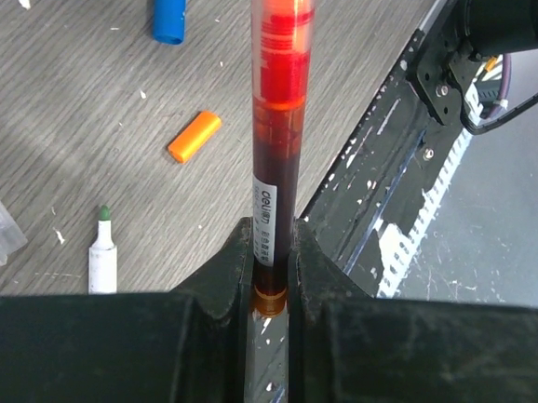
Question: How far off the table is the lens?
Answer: approximately 20.4 cm

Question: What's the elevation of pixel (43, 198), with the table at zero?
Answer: approximately 0.0 cm

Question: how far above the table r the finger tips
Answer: approximately 8.5 cm

